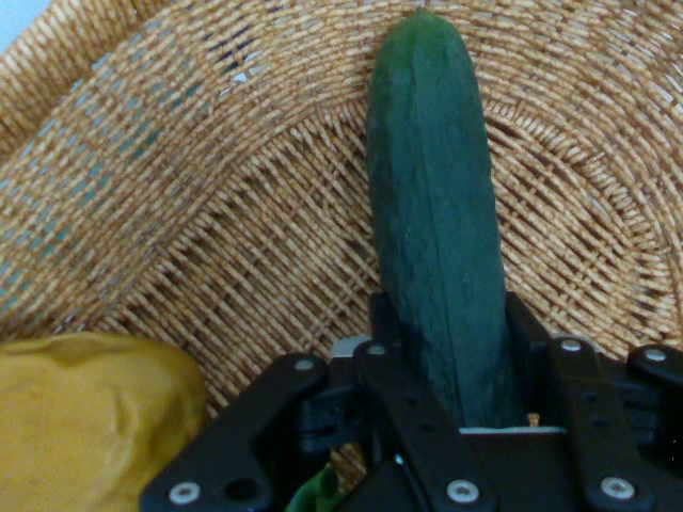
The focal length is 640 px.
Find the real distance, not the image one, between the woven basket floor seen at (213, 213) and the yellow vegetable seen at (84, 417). roughly 3.4 inches
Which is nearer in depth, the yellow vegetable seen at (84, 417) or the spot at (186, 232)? the yellow vegetable seen at (84, 417)
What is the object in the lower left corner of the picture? A lumpy yellow-brown item, possibly a potato
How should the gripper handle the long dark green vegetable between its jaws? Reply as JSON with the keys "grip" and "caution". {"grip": "close the jaws on both sides of its body", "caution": "use gentle, steady force so the skin isn't bruised and it doesn't slip"}
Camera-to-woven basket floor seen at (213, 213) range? roughly 9.2 inches
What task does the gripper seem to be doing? It seems to be picking up a cucumber from a woven basket or placing it there.
